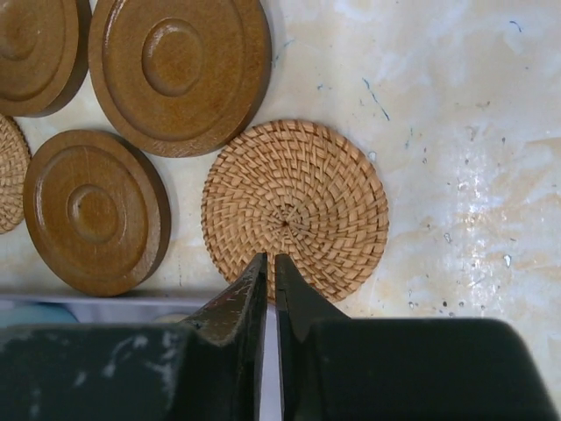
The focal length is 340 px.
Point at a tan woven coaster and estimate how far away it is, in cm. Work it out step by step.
Pixel: (291, 189)
Edges: (202, 204), (386, 215)
Size in pixels = √((386 − 202)² + (215 − 204)²) = 184 px
Real size ≈ 10.5 cm
Depth = focal length × real size ÷ size in pixels = 340 × 10.5 ÷ 184 = 19.4 cm
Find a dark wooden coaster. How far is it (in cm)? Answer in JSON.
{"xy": [44, 32], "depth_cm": 20.6}
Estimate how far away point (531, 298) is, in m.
0.169
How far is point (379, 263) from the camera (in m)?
0.187
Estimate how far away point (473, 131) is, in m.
0.163
